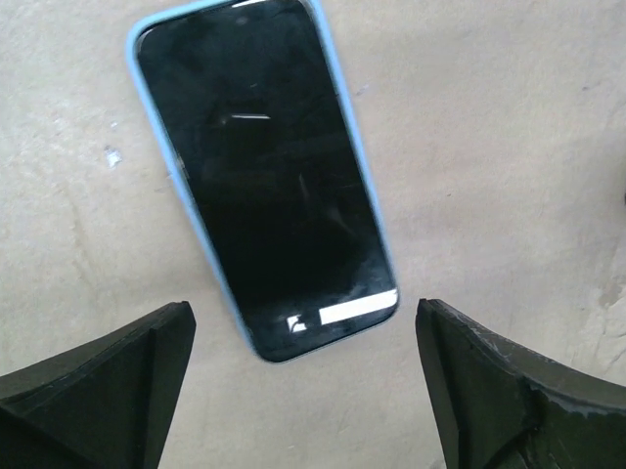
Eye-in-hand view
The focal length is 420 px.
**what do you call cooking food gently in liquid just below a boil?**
Simmering

**how far away is the light-blue case at [264, 176] from the spot at [288, 152]
Give it in cm.**
Straight line: 1.3 centimeters.

**Depth order question: does the spot at [273, 416] come after the light-blue case at [264, 176] going away from the camera? Reply YES or NO.**
YES.

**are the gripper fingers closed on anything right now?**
No, they're open

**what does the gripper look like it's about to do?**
Pick up the phone

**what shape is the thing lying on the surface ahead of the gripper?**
It's a flat rectangle with rounded corners.

**What is the distance between the camera and the spot at [288, 152]? Give it in cm.**
Looks like 17.1 centimeters.

